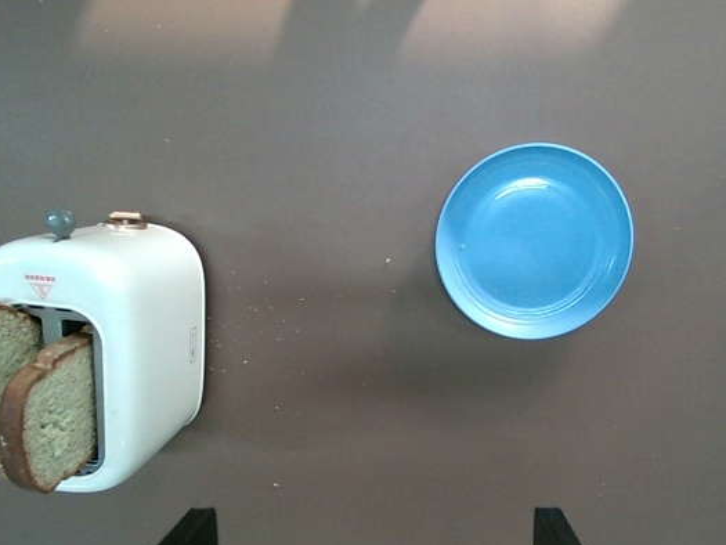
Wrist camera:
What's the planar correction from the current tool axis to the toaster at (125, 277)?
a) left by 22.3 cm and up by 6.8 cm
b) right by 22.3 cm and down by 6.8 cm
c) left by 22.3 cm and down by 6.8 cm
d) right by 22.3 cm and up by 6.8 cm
a) left by 22.3 cm and up by 6.8 cm
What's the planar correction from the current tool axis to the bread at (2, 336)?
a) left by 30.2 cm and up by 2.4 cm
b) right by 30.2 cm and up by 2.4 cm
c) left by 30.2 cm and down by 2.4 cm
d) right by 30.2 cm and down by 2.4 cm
a) left by 30.2 cm and up by 2.4 cm
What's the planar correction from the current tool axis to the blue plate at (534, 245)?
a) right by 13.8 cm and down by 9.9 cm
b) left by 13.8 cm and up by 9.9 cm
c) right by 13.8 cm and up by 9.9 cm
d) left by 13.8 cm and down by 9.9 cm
c) right by 13.8 cm and up by 9.9 cm
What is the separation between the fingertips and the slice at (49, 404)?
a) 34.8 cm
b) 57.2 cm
a) 34.8 cm
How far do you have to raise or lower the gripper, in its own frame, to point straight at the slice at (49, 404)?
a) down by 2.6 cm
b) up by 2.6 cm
a) down by 2.6 cm
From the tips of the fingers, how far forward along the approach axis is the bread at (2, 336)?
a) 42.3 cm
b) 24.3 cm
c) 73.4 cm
b) 24.3 cm
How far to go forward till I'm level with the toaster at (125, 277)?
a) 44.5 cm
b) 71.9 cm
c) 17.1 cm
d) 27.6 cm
d) 27.6 cm
